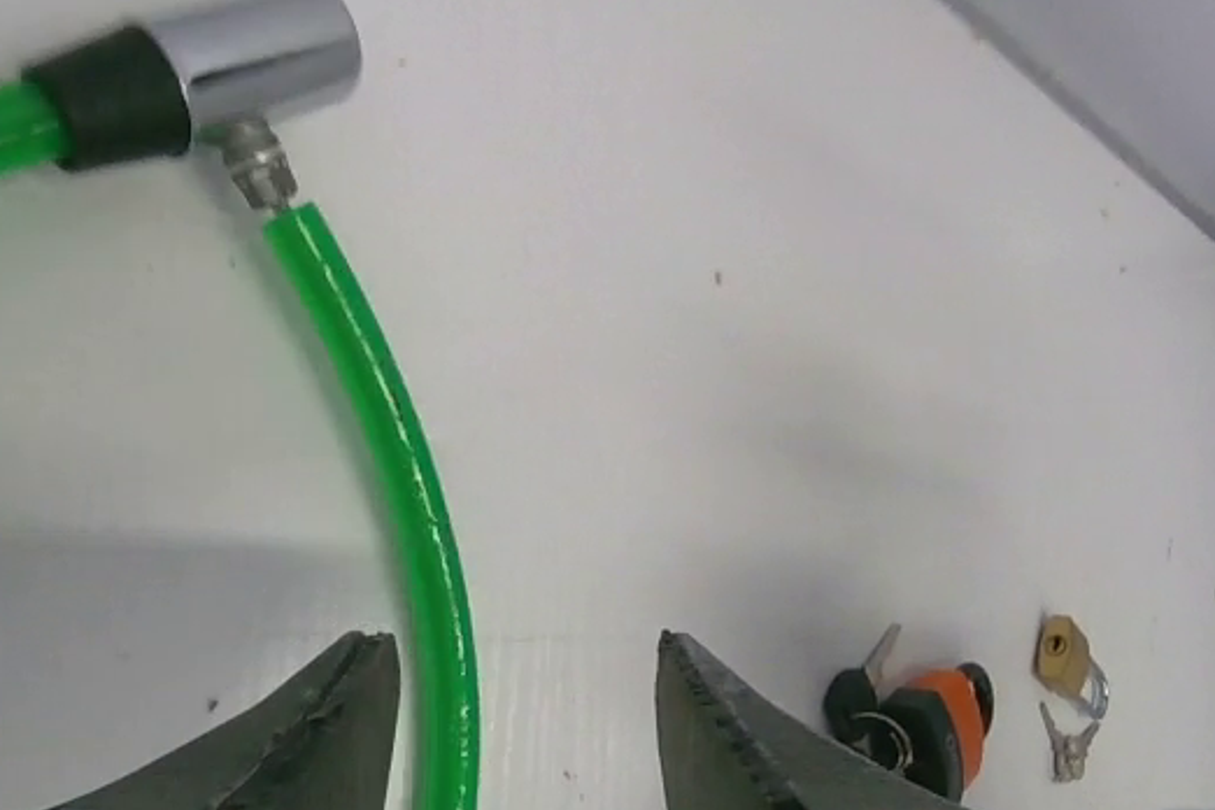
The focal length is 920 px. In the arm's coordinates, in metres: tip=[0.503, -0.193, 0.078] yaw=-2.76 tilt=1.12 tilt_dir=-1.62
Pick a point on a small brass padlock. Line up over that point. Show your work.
Small brass padlock: at (1067, 655)
Spot straight below the gripper: (347, 644)
Error right in the picture ≈ 0.340 m
Error up in the picture ≈ -0.009 m
Picture right, in the arm's axes = (cos(yaw), sin(yaw)) = (cos(-2.76), sin(-2.76)) = (-0.928, -0.372)
Picture up, in the arm's axes = (-sin(yaw), cos(yaw)) = (0.372, -0.928)
Move = error right × picture right + error up × picture up = 0.340 × (-0.928, -0.372) + (-0.009) × (0.372, -0.928) = (-0.319, -0.118) m
New position = tip + move = (0.503, -0.193) + (-0.319, -0.118) = (0.184, -0.311) m
Length of the move = √((-0.319)² + (-0.118)²) = 0.340 m
Lined up before the move (within 0.02 m)? 0.340 ≥ 0.02, so no
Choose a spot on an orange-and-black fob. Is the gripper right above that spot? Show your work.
Orange-and-black fob: at (920, 720)
Spot straight below the gripper: (347, 644)
Error right in the picture ≈ 0.201 m
Error up in the picture ≈ -0.027 m
Picture right, in the arm's axes = (cos(yaw), sin(yaw)) = (cos(-2.76), sin(-2.76)) = (-0.928, -0.372)
Picture up, in the arm's axes = (-sin(yaw), cos(yaw)) = (0.372, -0.928)
Move = error right × picture right + error up × picture up = 0.201 × (-0.928, -0.372) + (-0.027) × (0.372, -0.928) = (-0.197, -0.050) m
New position = tip + move = (0.503, -0.193) + (-0.197, -0.050) = (0.306, -0.243) m
Length of the move = √((-0.197)² + (-0.050)²) = 0.203 m
Lined up (within 0.02 m)? 0.203 ≥ 0.02, so no
